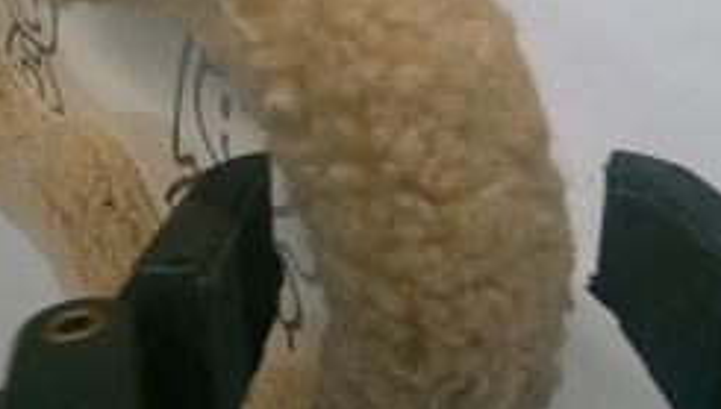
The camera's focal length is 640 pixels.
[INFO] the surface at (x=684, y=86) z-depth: 9 inches.
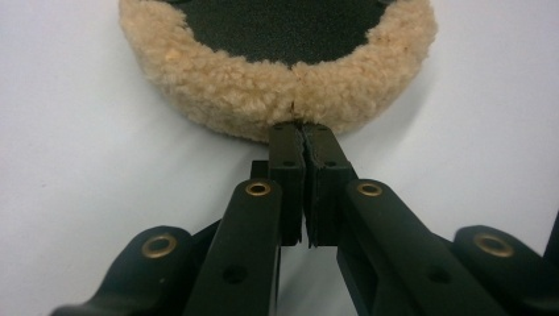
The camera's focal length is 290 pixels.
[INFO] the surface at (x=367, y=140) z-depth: 5 inches.
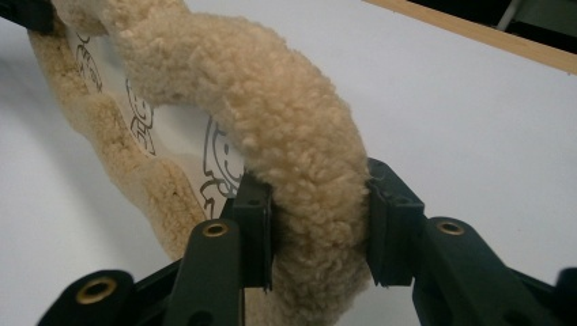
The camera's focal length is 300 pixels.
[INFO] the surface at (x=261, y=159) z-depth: 3 inches.
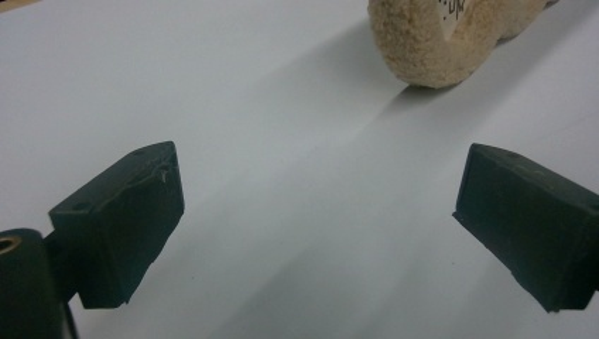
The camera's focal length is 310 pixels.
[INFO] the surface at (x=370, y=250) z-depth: 5 inches.
